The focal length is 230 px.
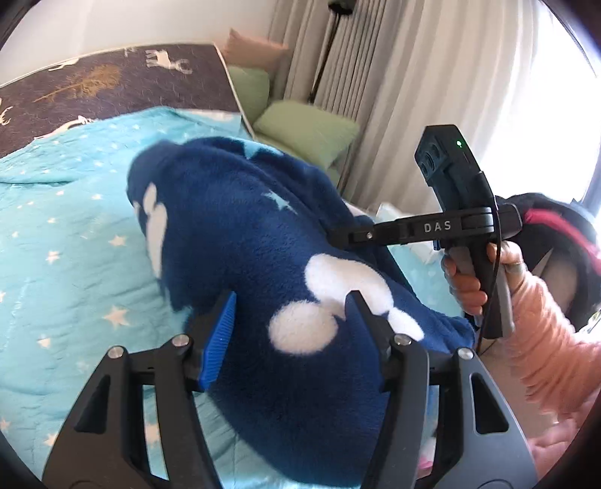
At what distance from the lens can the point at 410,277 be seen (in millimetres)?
410

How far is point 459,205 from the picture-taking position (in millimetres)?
168

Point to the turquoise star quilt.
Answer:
[56, 245]

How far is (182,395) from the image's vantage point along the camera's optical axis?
0.05 metres

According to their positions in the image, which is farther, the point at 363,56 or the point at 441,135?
the point at 363,56

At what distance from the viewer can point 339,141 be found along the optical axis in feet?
3.07

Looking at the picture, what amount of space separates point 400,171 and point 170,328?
116.5 cm

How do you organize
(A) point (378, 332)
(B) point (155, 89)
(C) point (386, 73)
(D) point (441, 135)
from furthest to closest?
(C) point (386, 73) → (B) point (155, 89) → (D) point (441, 135) → (A) point (378, 332)

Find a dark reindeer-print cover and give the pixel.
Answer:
(112, 78)

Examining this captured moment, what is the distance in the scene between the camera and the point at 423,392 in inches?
1.94

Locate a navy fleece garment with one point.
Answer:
(240,225)

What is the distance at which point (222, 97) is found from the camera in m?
0.89

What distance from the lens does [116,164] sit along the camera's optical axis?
51.2 cm

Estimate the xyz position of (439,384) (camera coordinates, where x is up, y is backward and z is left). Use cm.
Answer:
(-5.5, -6.1, -5.6)

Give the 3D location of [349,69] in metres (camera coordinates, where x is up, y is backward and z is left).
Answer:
(0.886, -0.927, -0.299)

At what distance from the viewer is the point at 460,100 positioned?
66.2 cm

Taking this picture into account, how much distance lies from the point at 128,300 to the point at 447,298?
52.1 cm

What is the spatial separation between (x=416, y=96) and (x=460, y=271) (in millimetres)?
1034

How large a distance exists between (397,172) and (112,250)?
1178 mm

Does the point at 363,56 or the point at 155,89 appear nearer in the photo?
the point at 155,89
